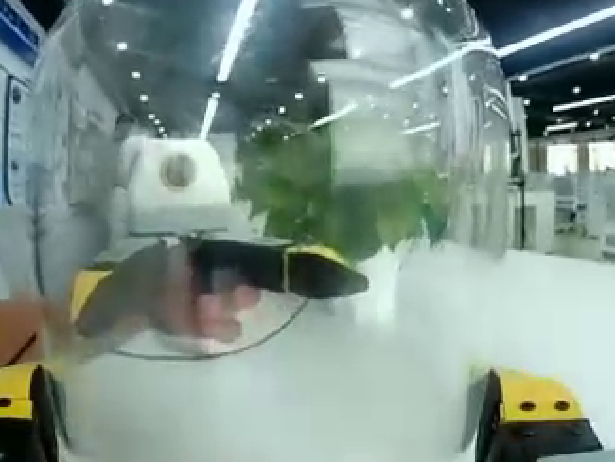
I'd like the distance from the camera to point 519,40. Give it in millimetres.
Around 3627 millimetres.
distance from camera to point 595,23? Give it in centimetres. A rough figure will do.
Around 299 centimetres.
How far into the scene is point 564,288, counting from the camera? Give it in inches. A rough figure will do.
Around 28 inches.
